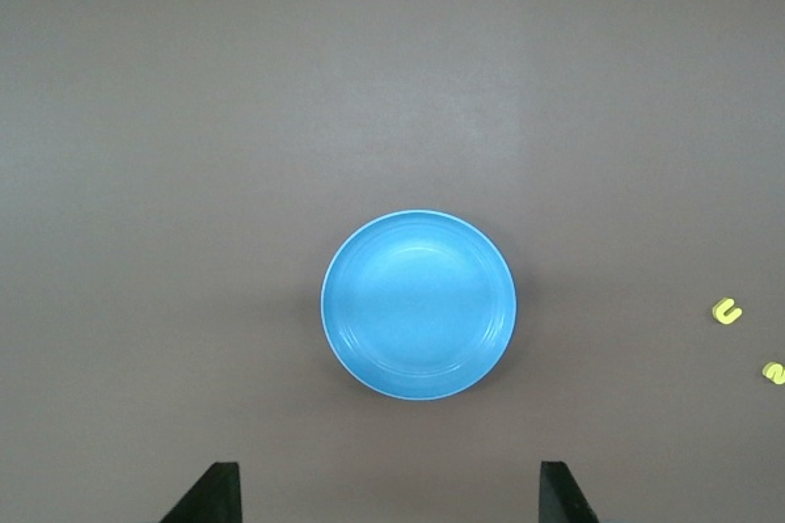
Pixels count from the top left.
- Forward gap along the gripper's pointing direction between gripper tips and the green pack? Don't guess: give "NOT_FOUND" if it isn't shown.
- NOT_FOUND
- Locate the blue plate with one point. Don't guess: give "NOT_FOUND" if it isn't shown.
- (420, 304)
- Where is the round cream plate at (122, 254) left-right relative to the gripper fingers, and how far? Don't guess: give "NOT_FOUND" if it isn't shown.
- NOT_FOUND
